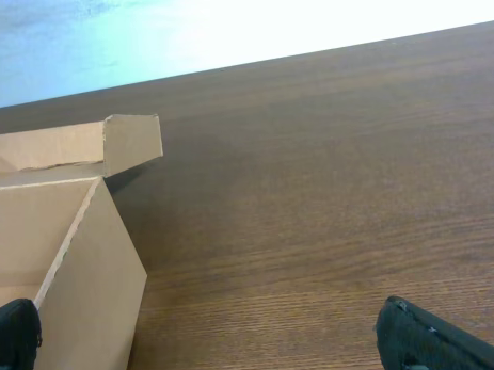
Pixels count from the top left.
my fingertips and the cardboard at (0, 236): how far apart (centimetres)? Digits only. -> 21.8
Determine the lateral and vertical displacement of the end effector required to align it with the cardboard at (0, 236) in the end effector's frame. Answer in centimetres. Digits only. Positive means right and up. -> (-15.4, -6.6)
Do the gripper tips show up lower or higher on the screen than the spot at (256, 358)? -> higher
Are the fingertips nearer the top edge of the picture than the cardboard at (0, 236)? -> no
